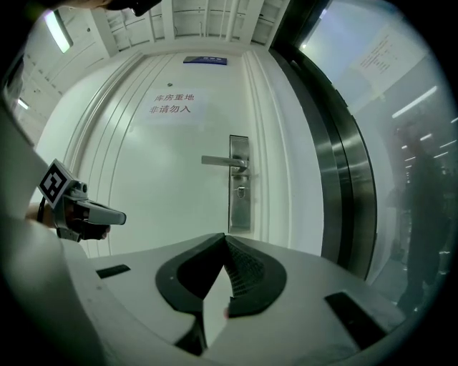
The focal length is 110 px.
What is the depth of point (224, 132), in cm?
38.1
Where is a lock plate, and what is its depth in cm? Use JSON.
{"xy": [240, 181], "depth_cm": 34.4}
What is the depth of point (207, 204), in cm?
32.6
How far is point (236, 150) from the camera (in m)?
0.368
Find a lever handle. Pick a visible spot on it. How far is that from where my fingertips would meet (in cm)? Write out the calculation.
Where the fingertips would meet: at (220, 232), depth ~ 10.7 cm
Lever handle: at (223, 162), depth ~ 29.1 cm
Ahead = object depth - fingertip depth = 29.1 - 10.7 = 18.4 cm
Right of the fingertips ~ -0.4 cm
Down from the fingertips ~ -10.5 cm
Distance = sqrt(ahead**2 + right**2 + down**2) = sqrt(18.4**2 + (-0.4)**2 + (-10.5)**2) = 21.2 cm
